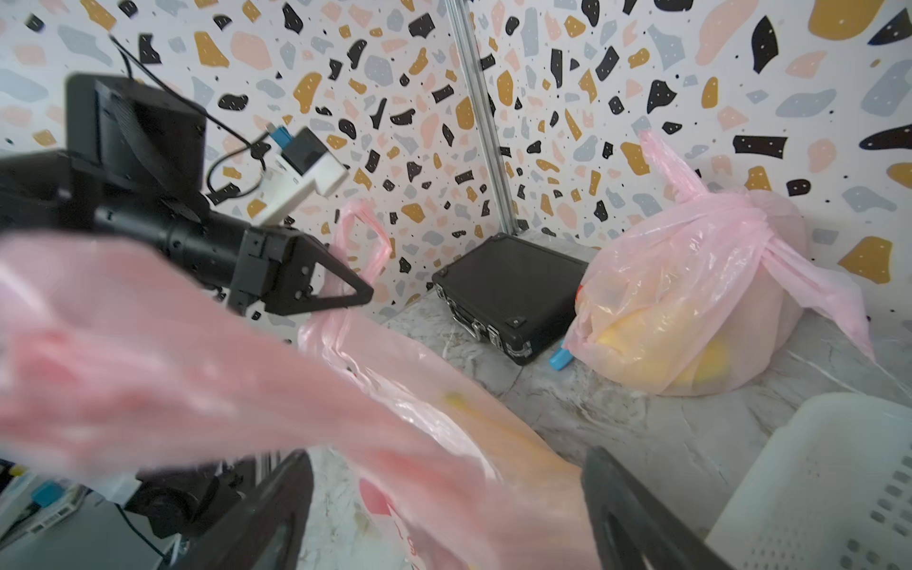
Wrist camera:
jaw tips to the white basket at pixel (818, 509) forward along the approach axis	7.9 cm
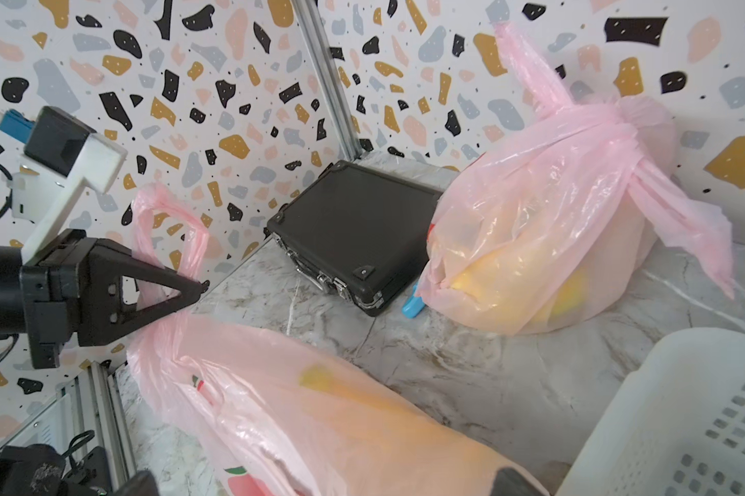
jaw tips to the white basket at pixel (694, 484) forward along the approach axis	12.1 cm
